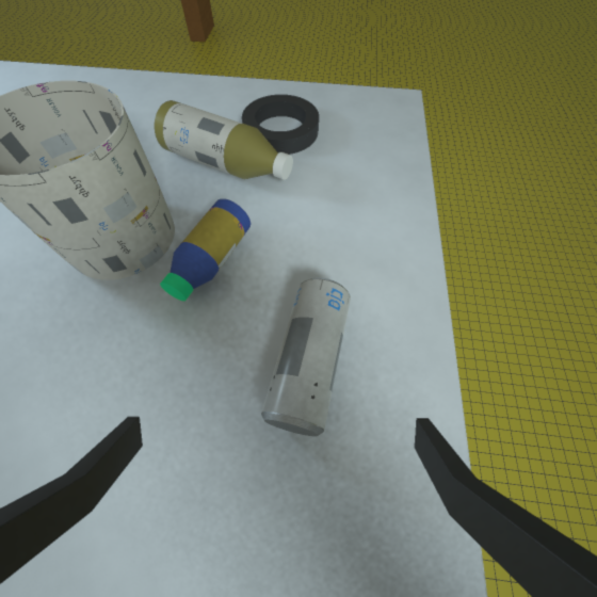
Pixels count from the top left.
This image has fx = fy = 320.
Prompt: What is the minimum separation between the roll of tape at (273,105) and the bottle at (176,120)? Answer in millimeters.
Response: 17

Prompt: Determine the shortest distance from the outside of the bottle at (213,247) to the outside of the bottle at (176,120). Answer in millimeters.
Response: 64

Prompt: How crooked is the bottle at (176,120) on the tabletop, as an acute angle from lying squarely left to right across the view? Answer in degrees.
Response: 27

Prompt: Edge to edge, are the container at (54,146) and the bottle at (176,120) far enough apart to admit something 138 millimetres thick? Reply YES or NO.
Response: NO

